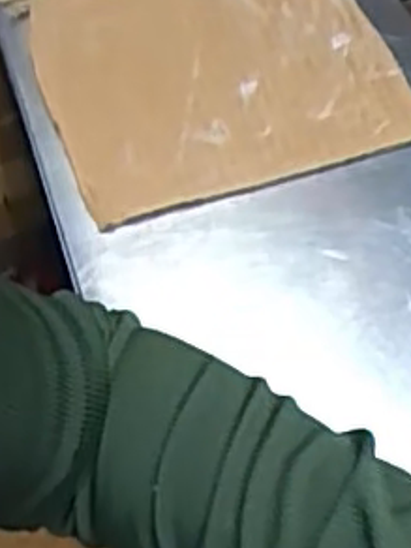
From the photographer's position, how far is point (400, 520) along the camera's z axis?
0.991 feet

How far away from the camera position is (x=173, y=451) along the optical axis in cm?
34.9

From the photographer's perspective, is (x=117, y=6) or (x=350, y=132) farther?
(x=117, y=6)

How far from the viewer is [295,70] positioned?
0.599 m

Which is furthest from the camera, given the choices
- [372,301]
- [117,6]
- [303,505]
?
[117,6]

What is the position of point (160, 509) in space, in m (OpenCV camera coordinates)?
(-0.014, 0.075, 0.353)

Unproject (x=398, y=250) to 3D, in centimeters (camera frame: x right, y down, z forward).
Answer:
(9.7, -1.2, 53.3)

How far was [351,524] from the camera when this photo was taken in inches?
12.07

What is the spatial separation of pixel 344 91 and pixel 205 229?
0.382ft

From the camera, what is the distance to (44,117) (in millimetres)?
601

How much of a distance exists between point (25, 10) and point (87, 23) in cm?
3.8

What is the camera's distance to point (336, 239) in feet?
1.778

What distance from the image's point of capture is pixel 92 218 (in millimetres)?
560

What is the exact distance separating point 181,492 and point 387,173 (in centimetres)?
26.8

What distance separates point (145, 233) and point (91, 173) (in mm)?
52

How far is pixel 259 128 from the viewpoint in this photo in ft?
1.894

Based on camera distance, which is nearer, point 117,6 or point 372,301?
point 372,301

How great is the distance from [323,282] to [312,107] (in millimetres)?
110

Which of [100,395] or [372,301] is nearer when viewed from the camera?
[100,395]

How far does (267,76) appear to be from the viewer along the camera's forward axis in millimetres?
593

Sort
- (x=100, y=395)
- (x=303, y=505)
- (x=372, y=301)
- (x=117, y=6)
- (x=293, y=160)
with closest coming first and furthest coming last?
(x=303, y=505)
(x=100, y=395)
(x=372, y=301)
(x=293, y=160)
(x=117, y=6)

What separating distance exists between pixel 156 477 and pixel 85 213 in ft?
0.775

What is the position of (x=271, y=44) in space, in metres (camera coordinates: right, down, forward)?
(0.038, -0.133, 0.607)
